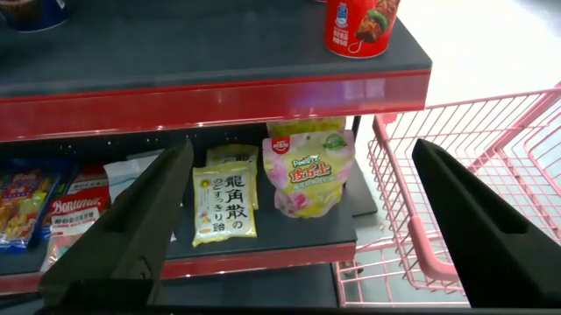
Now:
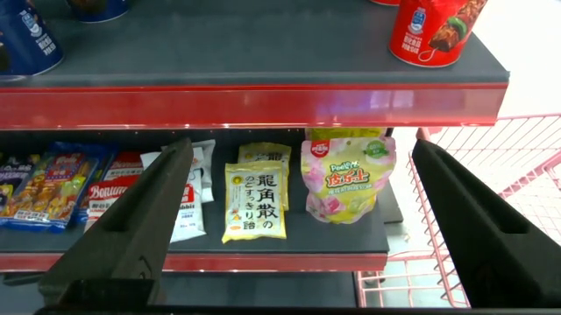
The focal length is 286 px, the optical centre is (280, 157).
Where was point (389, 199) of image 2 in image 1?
[361, 191]
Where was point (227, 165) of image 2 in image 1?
[195, 170]
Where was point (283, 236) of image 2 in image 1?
[253, 235]
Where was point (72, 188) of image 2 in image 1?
[32, 205]
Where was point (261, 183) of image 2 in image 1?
[229, 184]
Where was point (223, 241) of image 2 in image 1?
[194, 245]
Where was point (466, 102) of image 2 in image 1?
[398, 89]
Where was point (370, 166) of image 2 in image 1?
[331, 159]
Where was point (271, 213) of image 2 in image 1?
[240, 213]
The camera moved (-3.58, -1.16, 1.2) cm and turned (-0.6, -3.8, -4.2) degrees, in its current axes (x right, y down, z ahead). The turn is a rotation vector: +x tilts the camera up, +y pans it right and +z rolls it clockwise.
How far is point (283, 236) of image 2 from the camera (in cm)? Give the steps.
Match in image 1: (253, 235)
Lens distortion: small
With the camera's turn undone = (253, 235) rotated by (0.6, 3.8, 4.2) degrees = (267, 230)
Shift in x = 267 - 283 = -16 px
Pixels from centre = 267 - 280 = -13 px
Depth = (focal length * move right - pixels from centre * move ahead) / shift = (286 * (-3.58) - (-13) * 1.2) / (-16) = (-1023.88 - (-15.6)) / (-16) = -1008.28 / (-16) = 63.0 cm
